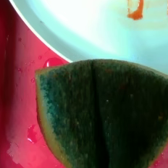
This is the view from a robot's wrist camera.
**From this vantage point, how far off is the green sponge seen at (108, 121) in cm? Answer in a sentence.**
Measured from the camera, the green sponge seen at (108, 121) is 6.9 cm away.

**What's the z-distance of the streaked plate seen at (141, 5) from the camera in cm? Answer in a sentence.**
The depth of the streaked plate seen at (141, 5) is 15.6 cm.

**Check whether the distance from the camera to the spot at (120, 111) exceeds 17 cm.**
No

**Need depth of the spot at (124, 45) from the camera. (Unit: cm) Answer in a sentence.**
The picture puts the spot at (124, 45) at a depth of 15.7 cm.

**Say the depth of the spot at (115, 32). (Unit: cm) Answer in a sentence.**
The z-distance from the camera to the spot at (115, 32) is 15.7 cm.

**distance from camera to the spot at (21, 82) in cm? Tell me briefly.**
The camera depth at the spot at (21, 82) is 16.1 cm.

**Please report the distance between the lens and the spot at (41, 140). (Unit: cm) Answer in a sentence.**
Looking through the camera, the spot at (41, 140) is about 16.5 cm away.

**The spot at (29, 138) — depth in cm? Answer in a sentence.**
From the viewpoint of this photo, the spot at (29, 138) is 16.5 cm away.

